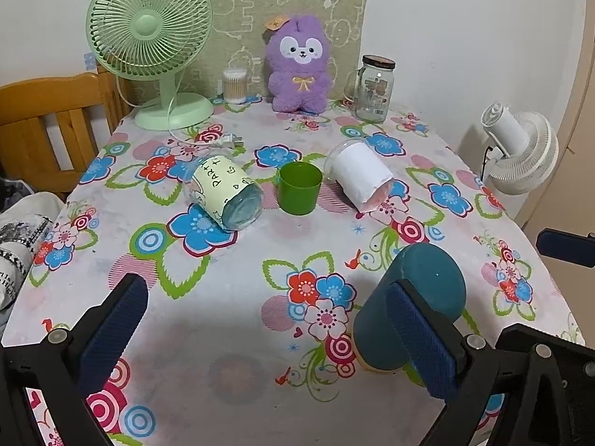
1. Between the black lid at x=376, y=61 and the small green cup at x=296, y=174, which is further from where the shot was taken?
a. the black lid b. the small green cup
a.
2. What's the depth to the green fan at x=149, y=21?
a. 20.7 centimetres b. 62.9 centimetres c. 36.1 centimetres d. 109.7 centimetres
c.
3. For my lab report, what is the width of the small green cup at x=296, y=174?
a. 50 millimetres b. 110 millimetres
a.
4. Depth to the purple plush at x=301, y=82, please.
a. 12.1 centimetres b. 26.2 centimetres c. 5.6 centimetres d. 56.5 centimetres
d.
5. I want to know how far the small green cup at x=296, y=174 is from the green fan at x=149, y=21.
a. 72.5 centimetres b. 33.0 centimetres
b.
